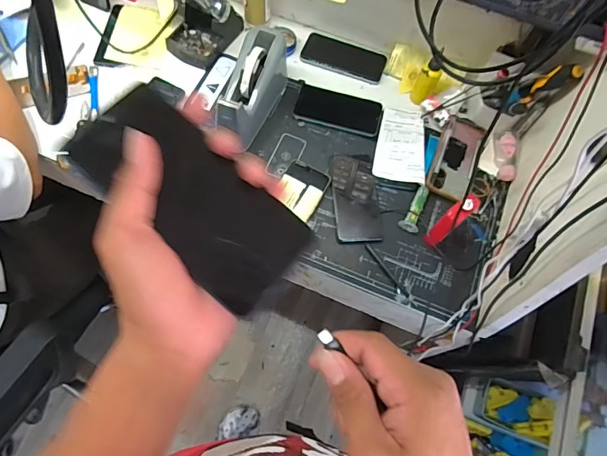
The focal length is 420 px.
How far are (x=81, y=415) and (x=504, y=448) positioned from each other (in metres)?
1.031

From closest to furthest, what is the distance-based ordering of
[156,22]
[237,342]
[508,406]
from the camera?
[156,22] < [508,406] < [237,342]

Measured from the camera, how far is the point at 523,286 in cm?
53.6

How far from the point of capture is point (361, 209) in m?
0.685

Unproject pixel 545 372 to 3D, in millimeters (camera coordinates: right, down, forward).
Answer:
(411, 245, 719)

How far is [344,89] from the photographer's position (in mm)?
783

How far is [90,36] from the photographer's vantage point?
0.797 meters

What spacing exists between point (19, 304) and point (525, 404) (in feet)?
3.672

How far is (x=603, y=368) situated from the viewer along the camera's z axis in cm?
103.6

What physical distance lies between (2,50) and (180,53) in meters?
0.325

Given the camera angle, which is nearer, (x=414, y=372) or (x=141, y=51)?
(x=414, y=372)

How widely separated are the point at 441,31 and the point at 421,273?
1.389 ft

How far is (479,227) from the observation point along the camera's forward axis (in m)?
0.700

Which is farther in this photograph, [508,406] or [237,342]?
[237,342]

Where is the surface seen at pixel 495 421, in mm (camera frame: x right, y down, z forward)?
(449, 453, 988)

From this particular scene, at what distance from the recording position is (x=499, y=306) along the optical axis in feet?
1.871

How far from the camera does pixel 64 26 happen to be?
776 mm

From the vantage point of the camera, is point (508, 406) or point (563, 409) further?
point (508, 406)

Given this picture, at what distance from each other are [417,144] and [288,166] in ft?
0.740

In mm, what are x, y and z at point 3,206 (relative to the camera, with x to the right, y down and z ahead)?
(-463, -33, 627)

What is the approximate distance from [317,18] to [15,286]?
788mm

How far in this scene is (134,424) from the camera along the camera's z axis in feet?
0.821

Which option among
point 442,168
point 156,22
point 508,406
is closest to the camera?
point 442,168
